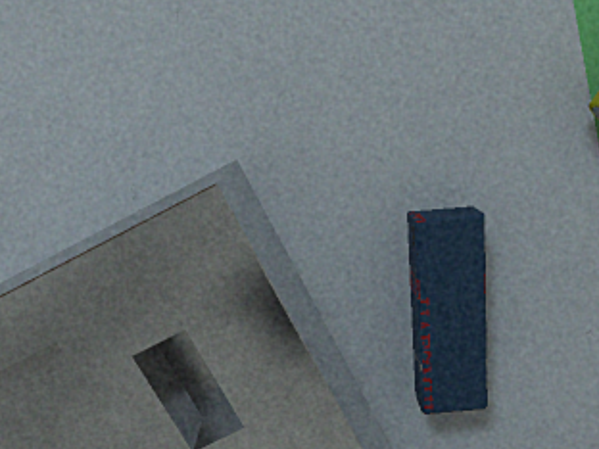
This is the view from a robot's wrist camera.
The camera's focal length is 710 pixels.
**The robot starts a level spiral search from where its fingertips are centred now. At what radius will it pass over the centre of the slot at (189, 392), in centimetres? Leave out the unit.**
5.0

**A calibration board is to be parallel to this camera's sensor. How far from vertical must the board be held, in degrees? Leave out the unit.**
79

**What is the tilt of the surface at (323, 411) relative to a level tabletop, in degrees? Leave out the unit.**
0

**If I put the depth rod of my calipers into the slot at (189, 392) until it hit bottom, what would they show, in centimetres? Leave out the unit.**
2.3

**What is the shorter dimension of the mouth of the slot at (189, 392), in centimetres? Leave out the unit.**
1.7

